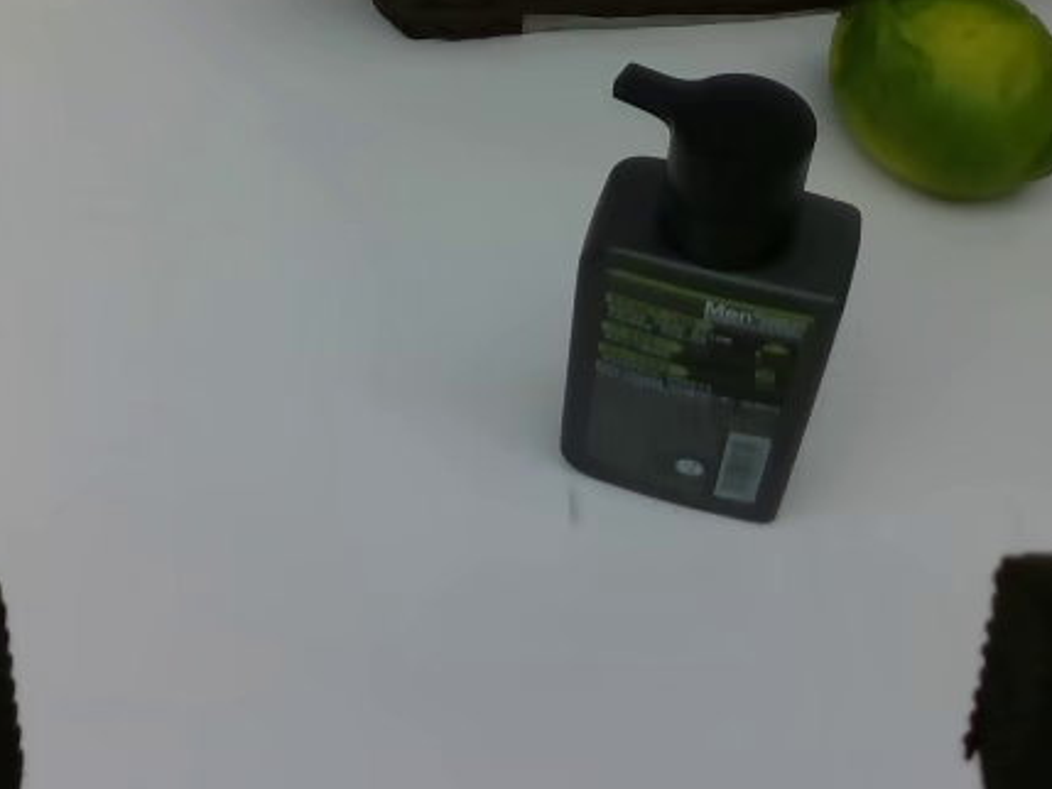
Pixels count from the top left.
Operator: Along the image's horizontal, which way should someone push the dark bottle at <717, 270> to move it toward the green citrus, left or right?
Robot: right
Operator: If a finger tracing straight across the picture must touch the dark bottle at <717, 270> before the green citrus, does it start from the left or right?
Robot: left
